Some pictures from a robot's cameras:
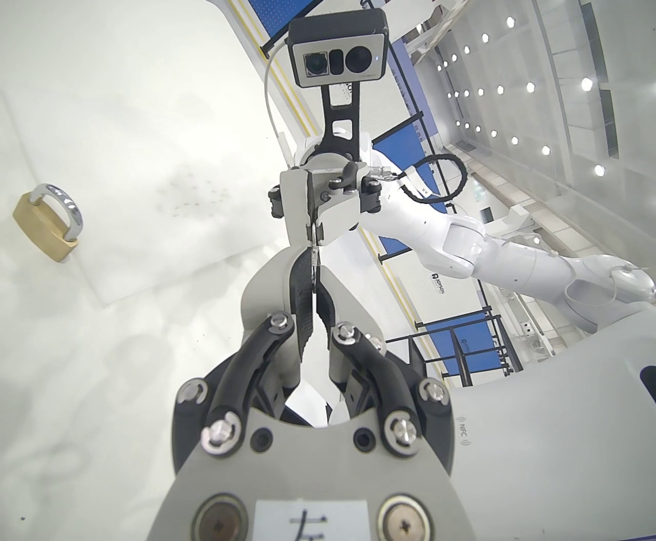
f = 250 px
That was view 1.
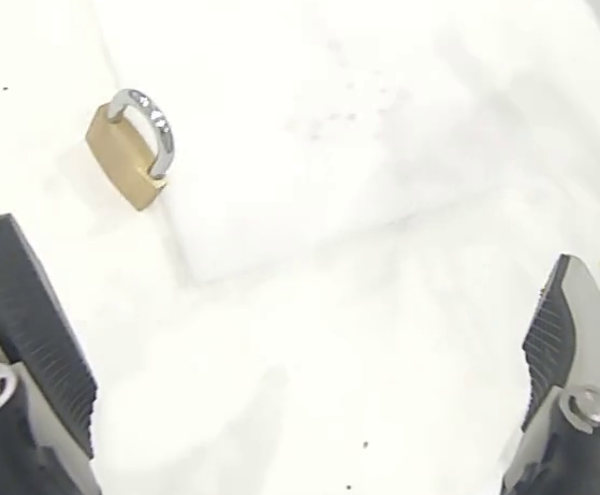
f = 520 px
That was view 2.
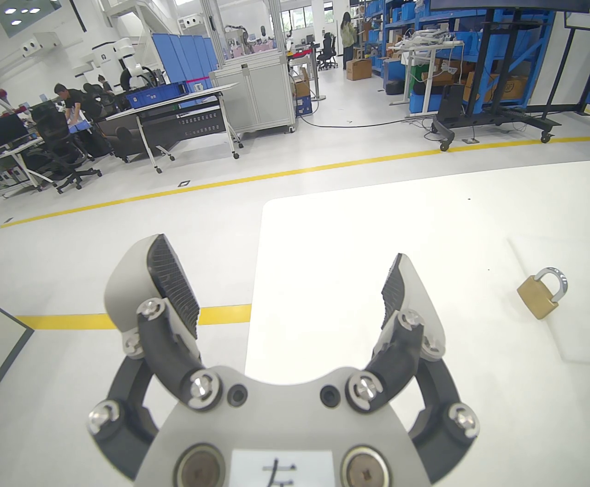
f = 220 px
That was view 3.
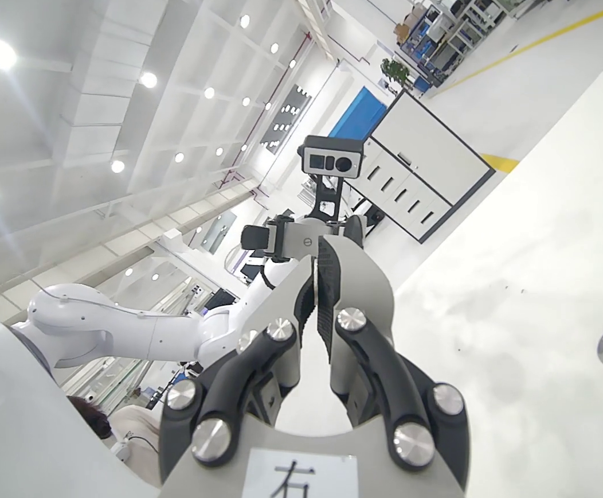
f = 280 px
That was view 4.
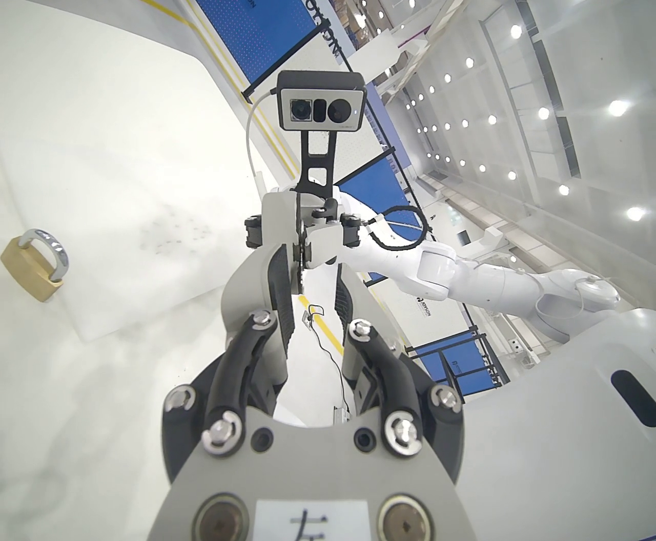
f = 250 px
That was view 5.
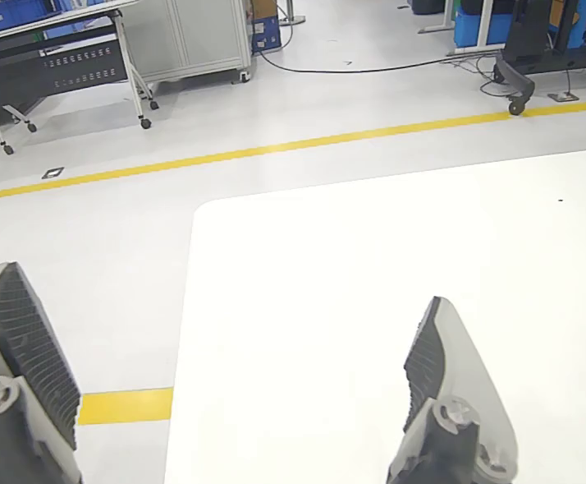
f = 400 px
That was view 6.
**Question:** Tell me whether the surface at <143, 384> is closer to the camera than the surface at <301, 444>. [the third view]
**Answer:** no

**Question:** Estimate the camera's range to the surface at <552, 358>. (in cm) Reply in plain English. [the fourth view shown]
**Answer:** Relative to the camera, the surface at <552, 358> sits at a depth of 21.8 cm.

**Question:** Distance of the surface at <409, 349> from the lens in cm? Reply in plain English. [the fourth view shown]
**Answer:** The distance between the lens and the surface at <409, 349> is 40.5 cm.

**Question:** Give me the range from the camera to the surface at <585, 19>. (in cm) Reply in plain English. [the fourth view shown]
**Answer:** Measured from the camera, the surface at <585, 19> is 186.9 cm away.

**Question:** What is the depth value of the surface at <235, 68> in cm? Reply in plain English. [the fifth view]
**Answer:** Measured from the camera, the surface at <235, 68> is 255.6 cm away.

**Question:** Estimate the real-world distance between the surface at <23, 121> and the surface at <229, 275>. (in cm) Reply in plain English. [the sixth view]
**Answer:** Measured in 3D, the distance from the surface at <23, 121> to the surface at <229, 275> is 332.5 cm.

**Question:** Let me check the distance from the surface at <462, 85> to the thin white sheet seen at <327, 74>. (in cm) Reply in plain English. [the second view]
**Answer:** Straight-line distance, the surface at <462, 85> to the thin white sheet seen at <327, 74>: 14.0 cm.

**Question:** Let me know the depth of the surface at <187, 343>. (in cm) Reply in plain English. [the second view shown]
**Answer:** The picture puts the surface at <187, 343> at a depth of 24.9 cm.

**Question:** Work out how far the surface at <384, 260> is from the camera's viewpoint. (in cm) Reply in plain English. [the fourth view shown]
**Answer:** The surface at <384, 260> has a depth from the camera of 264.4 cm.

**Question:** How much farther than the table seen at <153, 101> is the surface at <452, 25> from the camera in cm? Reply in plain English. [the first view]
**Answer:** The camera's distance to the surface at <452, 25> is greater than its distance to the table seen at <153, 101> by 408.3 cm.

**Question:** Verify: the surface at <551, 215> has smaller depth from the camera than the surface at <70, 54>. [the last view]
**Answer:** yes

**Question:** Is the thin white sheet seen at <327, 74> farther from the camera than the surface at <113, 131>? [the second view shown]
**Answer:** yes

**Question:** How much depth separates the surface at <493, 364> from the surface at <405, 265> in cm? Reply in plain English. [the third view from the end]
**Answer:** With the surface at <493, 364> set to zero depth, the surface at <405, 265> sits at 192.3 cm.

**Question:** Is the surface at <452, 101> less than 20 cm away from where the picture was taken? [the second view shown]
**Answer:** no

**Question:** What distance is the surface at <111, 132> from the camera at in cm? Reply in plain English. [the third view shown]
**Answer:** The camera is separated from the surface at <111, 132> by 281.4 cm.

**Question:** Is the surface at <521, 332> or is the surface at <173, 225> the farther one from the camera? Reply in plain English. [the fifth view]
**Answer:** Of the pair the surface at <521, 332> and the surface at <173, 225>, the one farther out is the surface at <521, 332>.

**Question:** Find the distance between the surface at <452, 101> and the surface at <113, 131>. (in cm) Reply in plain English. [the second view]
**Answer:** Straight-line distance, the surface at <452, 101> to the surface at <113, 131>: 27.9 cm.

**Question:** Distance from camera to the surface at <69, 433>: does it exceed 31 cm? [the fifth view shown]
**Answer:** no

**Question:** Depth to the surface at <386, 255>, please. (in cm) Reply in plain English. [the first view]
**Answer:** The depth of the surface at <386, 255> is 357.9 cm.

